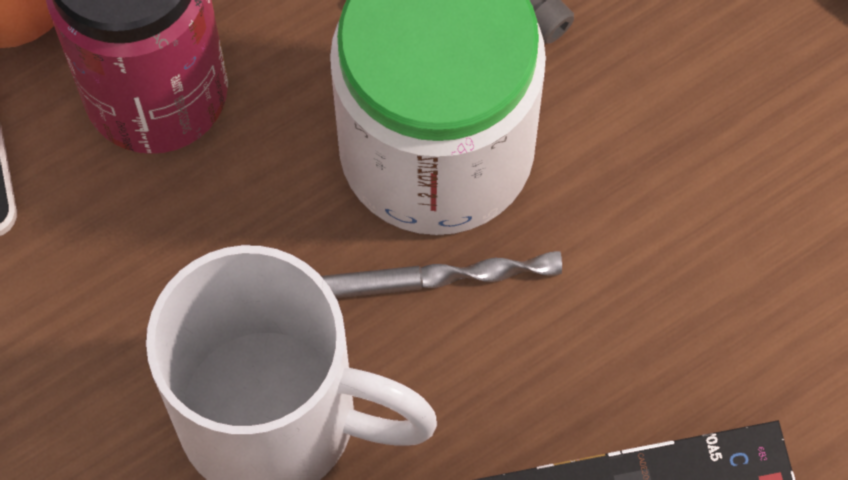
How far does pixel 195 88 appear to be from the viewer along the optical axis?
86.7 centimetres

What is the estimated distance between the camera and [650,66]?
926 mm

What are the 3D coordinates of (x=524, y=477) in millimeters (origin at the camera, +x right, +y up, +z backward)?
(39, -92, -821)

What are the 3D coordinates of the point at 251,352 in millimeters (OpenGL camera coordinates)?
(-72, -47, -876)

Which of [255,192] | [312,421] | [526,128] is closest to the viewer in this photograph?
[312,421]

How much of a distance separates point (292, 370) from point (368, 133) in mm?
116

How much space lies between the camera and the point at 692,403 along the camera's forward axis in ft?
2.862

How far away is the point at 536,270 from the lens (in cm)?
88.4

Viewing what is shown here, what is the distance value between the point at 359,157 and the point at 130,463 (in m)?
0.157

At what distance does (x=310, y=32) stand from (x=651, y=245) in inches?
6.99

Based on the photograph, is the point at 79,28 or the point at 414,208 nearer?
the point at 79,28

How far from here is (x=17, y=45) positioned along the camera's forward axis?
35.78 inches

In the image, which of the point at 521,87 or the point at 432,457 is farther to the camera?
the point at 432,457

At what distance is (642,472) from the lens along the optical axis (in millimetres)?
821

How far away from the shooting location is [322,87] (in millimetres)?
923

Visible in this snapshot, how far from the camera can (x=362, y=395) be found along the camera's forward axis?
78.6cm

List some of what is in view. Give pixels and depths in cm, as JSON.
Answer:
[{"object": "jar", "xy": [437, 107], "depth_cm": 79.7}, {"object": "mug", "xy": [265, 366], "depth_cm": 87.4}]

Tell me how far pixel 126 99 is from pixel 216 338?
0.104m
